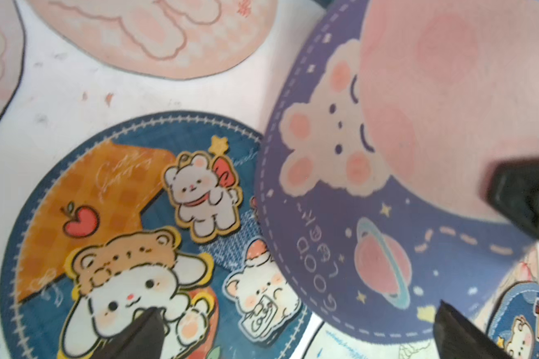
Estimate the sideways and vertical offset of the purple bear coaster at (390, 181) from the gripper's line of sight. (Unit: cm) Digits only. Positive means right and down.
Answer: +4.4, -2.5
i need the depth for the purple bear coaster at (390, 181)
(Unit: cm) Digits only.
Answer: 12.8
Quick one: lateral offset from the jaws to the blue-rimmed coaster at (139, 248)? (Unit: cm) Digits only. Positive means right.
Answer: -9.2
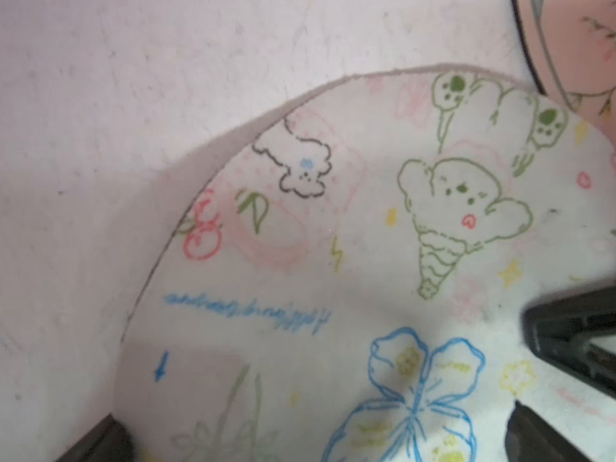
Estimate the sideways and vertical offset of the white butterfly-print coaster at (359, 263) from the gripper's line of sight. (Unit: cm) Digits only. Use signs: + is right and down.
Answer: +1.2, -3.1
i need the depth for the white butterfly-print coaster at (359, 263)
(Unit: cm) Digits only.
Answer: 10.3
